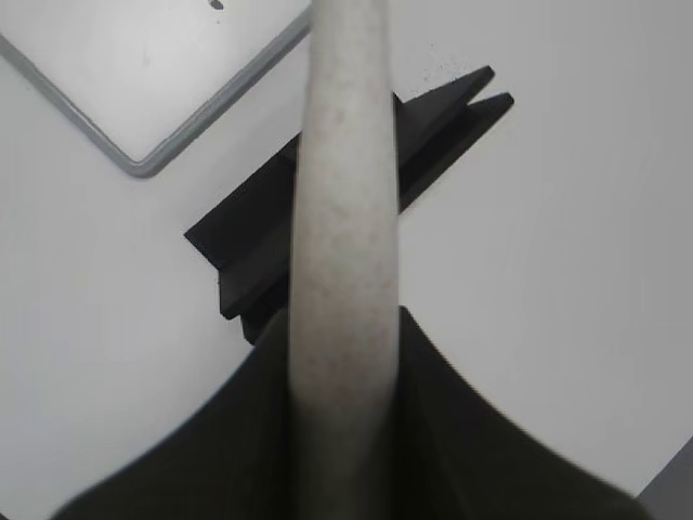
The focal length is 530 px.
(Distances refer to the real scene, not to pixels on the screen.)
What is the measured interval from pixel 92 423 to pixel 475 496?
1.048 feet

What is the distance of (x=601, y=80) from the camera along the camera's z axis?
372mm

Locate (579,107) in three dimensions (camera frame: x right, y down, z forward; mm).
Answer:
(160, -91, 370)

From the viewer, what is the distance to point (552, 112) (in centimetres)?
36.6

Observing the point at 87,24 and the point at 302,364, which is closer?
the point at 302,364

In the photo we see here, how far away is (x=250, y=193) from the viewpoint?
1.056 feet

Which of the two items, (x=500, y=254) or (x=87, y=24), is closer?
(x=87, y=24)

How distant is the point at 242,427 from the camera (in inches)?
2.92

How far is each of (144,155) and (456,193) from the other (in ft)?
0.644

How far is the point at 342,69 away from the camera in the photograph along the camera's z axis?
0.293ft

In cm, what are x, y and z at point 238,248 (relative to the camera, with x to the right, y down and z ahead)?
(-6.7, 0.5, 32.2)

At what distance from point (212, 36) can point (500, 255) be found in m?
0.232

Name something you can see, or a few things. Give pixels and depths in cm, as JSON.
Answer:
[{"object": "handle", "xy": [344, 239], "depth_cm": 8.6}]

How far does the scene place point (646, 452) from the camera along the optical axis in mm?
417

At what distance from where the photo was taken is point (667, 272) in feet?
1.321

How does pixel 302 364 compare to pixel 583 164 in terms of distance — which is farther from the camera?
pixel 583 164

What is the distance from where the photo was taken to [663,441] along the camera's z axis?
1.378 ft

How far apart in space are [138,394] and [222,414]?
0.276 m
